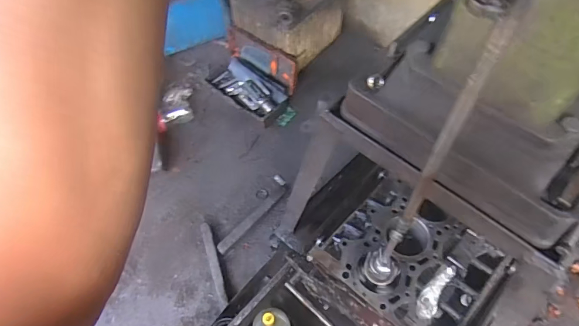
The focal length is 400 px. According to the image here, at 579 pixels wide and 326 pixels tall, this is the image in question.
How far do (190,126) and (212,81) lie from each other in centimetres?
22.8

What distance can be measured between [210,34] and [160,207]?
34.28 inches

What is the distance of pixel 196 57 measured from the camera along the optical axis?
1884 mm

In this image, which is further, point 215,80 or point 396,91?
point 215,80

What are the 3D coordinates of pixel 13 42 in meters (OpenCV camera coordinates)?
(-0.085, -0.037, 0.123)

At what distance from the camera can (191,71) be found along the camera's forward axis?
72.45 inches

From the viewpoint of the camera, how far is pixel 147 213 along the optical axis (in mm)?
1511

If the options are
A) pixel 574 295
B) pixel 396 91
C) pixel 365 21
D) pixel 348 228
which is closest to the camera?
pixel 396 91

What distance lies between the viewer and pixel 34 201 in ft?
0.459

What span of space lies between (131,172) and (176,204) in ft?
4.548

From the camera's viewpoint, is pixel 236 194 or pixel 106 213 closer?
pixel 106 213

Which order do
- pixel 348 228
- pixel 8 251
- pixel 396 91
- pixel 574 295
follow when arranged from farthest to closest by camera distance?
pixel 574 295 > pixel 348 228 > pixel 396 91 > pixel 8 251

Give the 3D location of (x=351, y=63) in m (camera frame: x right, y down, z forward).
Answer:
(0.299, -0.476, 1.910)

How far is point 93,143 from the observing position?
0.144 m

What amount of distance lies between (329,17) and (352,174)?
0.701m

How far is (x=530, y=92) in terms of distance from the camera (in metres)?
0.499

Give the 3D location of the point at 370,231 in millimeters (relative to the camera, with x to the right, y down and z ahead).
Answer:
(183, 154, 899)

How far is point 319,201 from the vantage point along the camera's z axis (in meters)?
1.497

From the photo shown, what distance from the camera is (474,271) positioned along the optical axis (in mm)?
1141

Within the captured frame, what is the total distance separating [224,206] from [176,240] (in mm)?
210

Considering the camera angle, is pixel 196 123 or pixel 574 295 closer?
pixel 574 295

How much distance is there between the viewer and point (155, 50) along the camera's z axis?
15.5 cm
